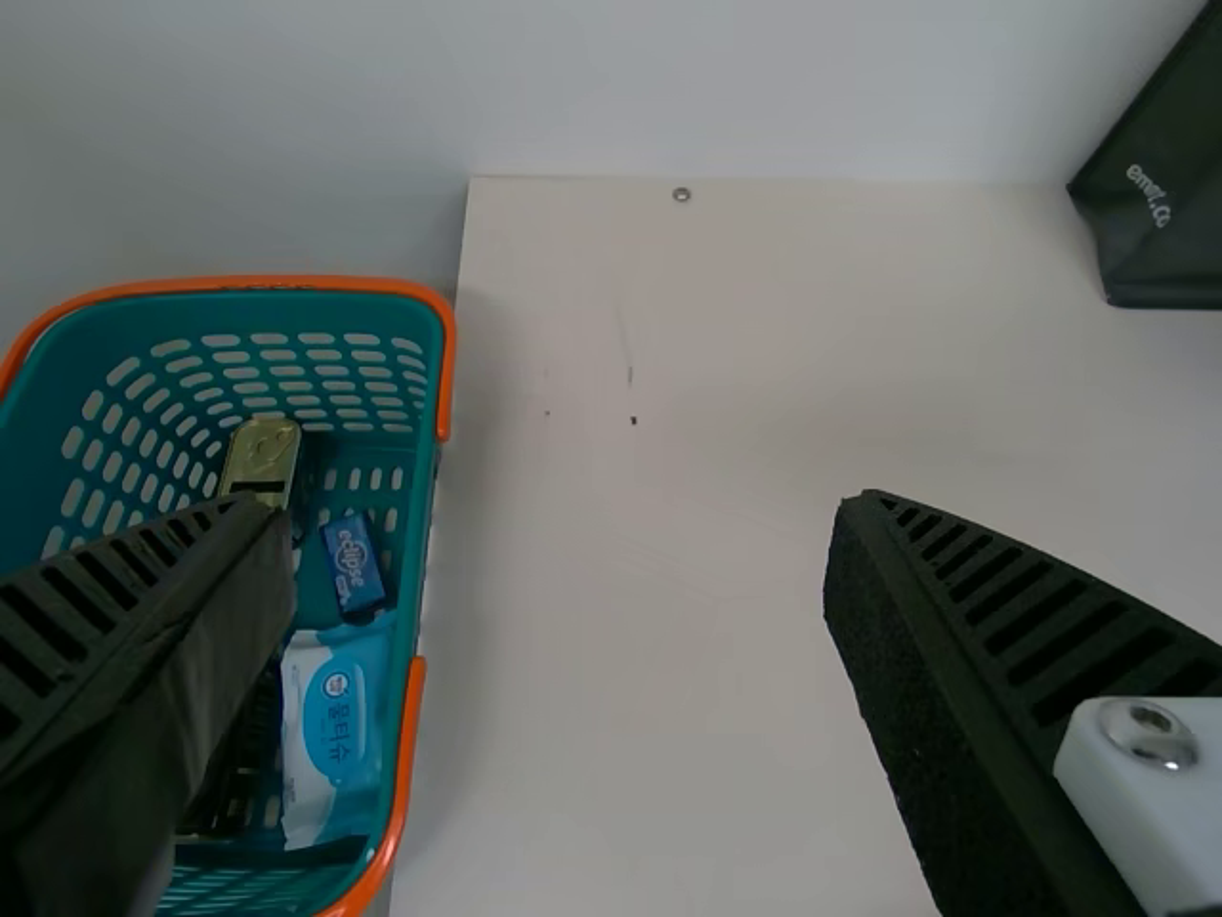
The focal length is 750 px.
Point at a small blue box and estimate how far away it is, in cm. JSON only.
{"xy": [350, 549], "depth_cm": 57.5}
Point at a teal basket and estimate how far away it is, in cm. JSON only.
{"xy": [134, 381], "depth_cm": 51.8}
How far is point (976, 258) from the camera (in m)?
0.565
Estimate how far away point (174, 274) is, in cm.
67.9
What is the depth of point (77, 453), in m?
0.473
